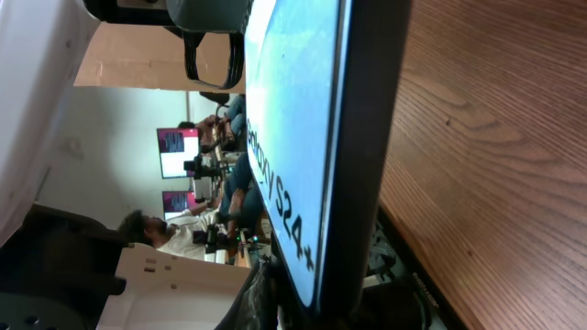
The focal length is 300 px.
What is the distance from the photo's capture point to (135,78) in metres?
0.73

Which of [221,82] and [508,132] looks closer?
[508,132]

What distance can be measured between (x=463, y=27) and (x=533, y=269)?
25.0 centimetres

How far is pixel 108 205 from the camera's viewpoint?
4060mm

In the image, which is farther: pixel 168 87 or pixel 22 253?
pixel 168 87

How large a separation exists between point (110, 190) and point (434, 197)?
451.8 cm

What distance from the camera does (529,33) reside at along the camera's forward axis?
0.847 feet

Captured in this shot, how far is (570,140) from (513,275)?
0.439 feet

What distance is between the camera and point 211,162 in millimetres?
3279

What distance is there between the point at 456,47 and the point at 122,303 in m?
0.40

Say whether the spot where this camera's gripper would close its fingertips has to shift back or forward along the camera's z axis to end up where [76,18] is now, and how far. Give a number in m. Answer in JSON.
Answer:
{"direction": "forward", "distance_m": 0.032}

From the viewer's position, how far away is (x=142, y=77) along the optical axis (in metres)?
0.73

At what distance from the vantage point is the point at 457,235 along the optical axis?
13.31 inches

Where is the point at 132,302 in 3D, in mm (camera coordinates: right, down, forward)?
(-116, 101, 215)

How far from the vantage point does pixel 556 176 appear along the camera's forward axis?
9.60 inches

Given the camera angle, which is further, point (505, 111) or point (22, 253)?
point (505, 111)

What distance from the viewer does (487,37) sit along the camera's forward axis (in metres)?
0.29

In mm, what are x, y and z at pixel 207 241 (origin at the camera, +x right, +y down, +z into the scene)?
(-543, 506, 1934)

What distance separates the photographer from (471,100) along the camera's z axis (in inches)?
12.34

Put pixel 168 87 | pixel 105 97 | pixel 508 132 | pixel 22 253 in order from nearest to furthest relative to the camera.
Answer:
pixel 22 253 → pixel 508 132 → pixel 168 87 → pixel 105 97

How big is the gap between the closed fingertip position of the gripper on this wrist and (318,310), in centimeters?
3.5

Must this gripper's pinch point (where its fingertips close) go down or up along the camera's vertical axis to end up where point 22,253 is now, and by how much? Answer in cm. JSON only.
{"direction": "down", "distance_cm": 2.3}

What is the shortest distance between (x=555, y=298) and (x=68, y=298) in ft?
1.22

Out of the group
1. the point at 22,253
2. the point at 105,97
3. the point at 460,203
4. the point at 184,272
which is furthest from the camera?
the point at 105,97

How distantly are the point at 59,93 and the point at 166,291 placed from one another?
0.519 ft

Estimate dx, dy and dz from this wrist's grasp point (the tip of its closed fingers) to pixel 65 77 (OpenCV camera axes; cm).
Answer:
(-10.6, -7.6, 4.4)

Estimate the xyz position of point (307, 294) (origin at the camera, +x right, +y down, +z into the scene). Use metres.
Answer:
(0.004, 0.029, 0.066)
